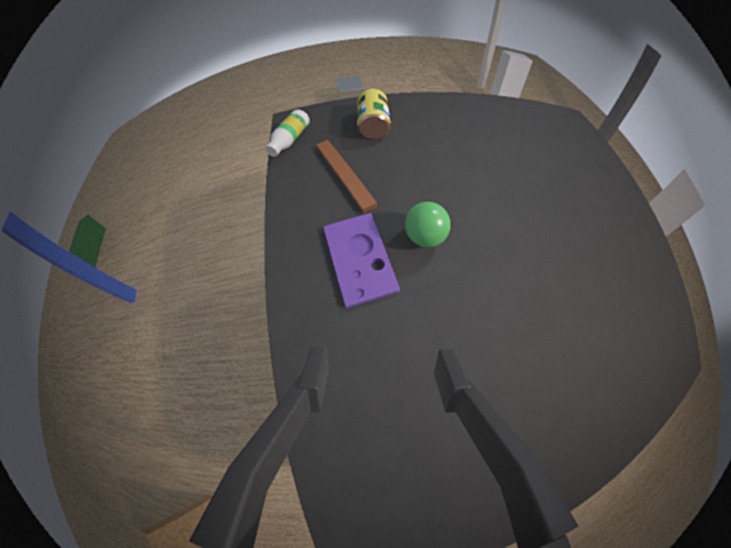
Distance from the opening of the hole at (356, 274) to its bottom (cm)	0.3cm
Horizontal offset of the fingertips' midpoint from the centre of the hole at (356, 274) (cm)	13.3cm
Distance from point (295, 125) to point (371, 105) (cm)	16.6cm
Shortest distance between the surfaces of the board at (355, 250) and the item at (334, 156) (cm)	1.0cm
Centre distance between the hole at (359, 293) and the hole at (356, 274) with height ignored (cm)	2.9cm
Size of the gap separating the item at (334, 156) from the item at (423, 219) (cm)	6.3cm
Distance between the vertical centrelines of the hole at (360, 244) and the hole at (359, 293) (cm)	7.6cm
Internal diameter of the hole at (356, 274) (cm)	1.3cm
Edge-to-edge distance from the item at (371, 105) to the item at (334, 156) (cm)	6.3cm
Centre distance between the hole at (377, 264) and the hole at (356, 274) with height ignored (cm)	3.4cm
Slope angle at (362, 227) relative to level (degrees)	1°
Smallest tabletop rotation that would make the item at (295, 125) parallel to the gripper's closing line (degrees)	71°
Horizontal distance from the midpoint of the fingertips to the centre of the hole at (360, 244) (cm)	17.9cm
